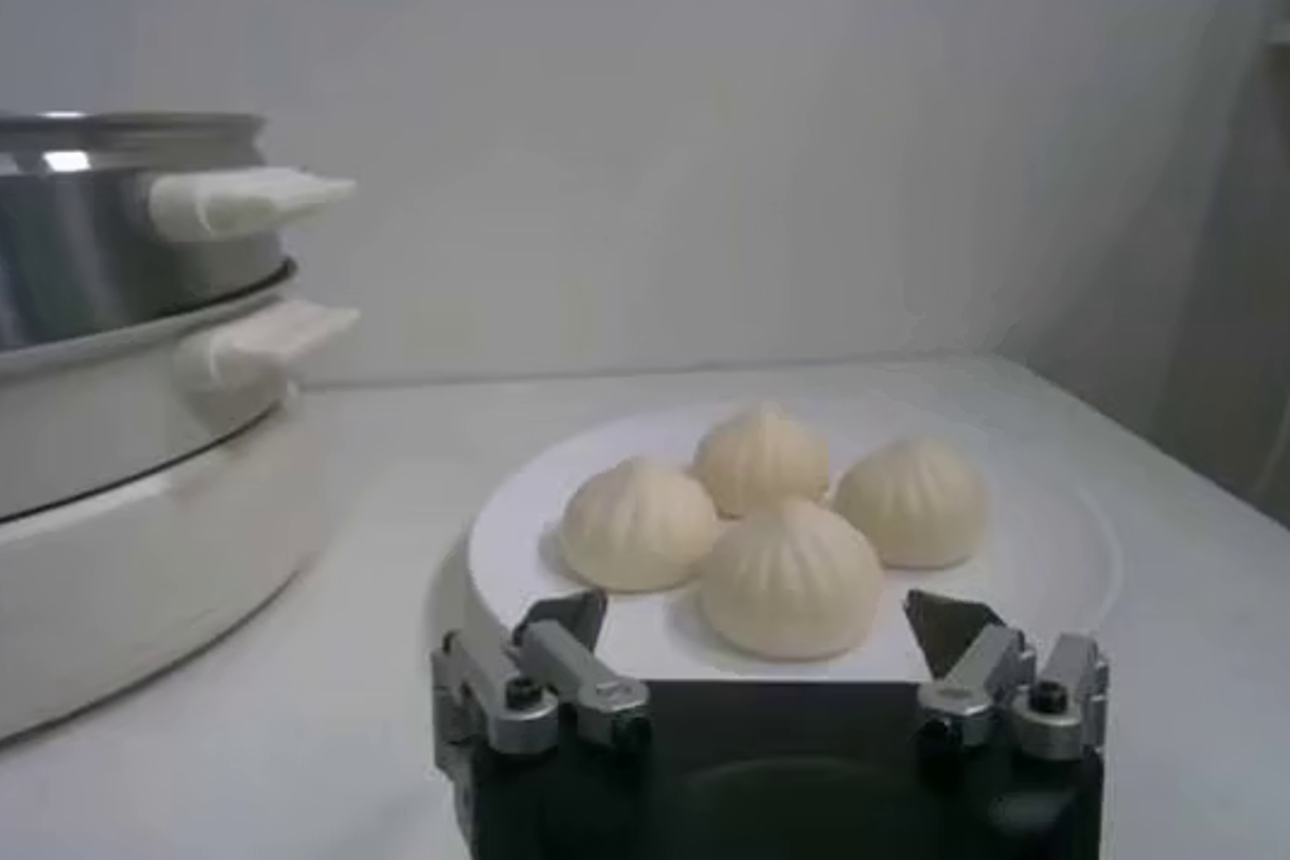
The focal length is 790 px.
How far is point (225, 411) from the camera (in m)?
0.343
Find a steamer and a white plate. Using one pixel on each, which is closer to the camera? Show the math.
Steamer: pixel (83, 404), depth ≈ 29.0 cm
White plate: pixel (1039, 564), depth ≈ 38.4 cm
Comparison: 29.0 < 38.4
Answer: steamer
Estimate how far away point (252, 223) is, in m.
0.305
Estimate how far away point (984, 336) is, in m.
0.740
